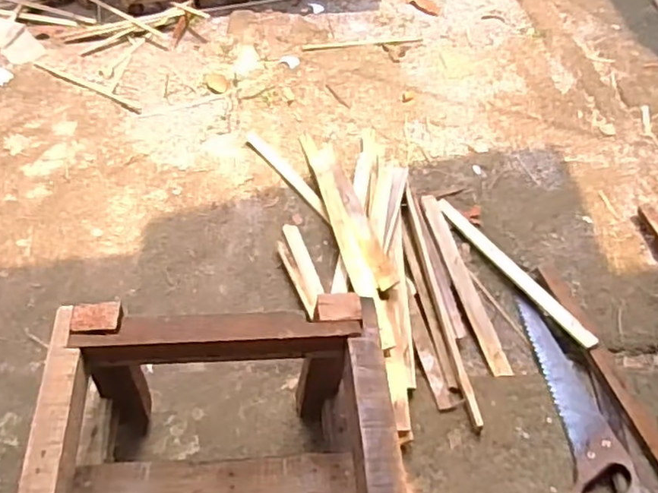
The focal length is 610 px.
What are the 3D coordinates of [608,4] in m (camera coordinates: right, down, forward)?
(0.755, -0.663, 1.699)

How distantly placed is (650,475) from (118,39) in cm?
148.0

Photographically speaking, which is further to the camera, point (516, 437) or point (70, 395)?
point (516, 437)

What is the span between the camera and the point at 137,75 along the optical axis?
4.849ft

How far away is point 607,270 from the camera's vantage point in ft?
3.861

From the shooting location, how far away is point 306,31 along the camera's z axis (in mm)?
1598

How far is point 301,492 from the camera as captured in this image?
0.773 meters

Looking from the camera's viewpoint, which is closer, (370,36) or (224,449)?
(224,449)

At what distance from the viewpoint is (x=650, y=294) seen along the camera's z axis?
1157mm

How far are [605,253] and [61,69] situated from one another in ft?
4.290

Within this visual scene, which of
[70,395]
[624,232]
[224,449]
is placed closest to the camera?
[70,395]

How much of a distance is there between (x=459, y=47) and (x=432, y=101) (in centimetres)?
23.0

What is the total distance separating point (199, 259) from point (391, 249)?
35.6 cm

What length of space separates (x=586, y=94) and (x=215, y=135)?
0.873m

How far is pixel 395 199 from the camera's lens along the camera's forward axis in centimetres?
117.1

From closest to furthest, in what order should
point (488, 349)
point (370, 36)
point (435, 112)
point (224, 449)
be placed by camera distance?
point (224, 449) < point (488, 349) < point (435, 112) < point (370, 36)

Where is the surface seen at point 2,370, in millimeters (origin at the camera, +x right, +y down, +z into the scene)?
(-540, 204, 978)

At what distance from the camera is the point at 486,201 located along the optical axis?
4.155 ft

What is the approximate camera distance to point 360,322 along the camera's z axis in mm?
735

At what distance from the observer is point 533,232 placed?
1.227 m

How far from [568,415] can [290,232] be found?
1.815 feet

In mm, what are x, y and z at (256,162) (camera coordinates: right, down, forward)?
(-157, -180, 1283)

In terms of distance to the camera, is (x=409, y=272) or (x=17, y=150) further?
(x=17, y=150)
